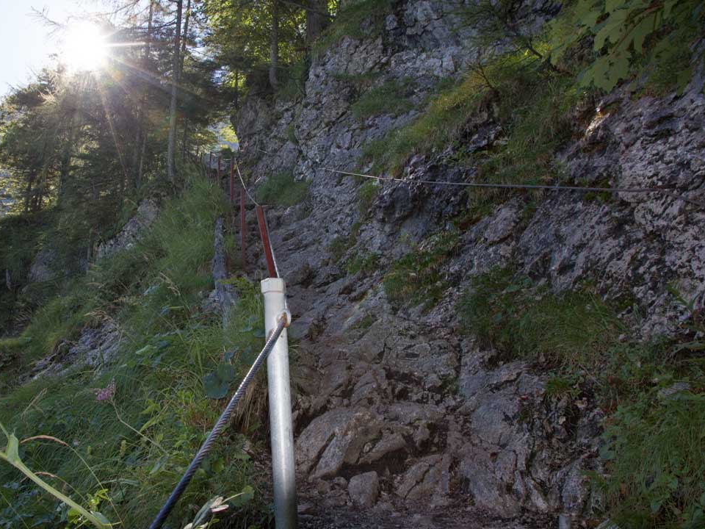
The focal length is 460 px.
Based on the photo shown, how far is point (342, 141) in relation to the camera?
10623mm

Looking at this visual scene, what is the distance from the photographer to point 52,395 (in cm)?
425

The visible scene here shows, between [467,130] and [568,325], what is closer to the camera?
[568,325]

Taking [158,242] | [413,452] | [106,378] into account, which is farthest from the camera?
[158,242]

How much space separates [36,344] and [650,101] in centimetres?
1234

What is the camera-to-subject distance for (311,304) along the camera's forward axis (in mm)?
5859

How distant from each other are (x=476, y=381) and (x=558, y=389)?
27.9 inches

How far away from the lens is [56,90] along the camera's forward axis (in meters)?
16.2

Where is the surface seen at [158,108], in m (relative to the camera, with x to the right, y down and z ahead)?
(-7.24, -5.83, 17.15)

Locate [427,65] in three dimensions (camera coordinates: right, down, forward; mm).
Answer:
(1686, -4501, 10498)

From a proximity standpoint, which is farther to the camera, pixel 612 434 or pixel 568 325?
pixel 568 325

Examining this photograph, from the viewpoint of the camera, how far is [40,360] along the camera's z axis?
828 cm

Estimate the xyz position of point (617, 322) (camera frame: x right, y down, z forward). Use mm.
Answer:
(1746, 380, 3068)

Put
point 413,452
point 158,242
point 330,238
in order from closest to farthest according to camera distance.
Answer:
point 413,452, point 330,238, point 158,242

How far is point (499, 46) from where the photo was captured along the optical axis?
319 inches

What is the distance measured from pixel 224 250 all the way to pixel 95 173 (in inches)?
488

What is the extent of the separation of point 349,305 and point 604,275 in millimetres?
2809

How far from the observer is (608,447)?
2.45m

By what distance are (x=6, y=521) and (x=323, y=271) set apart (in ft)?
15.4

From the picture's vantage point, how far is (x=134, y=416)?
328cm

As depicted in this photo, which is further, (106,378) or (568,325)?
(106,378)

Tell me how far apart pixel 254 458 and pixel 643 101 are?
4.10 meters

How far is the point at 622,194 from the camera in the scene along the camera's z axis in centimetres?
361
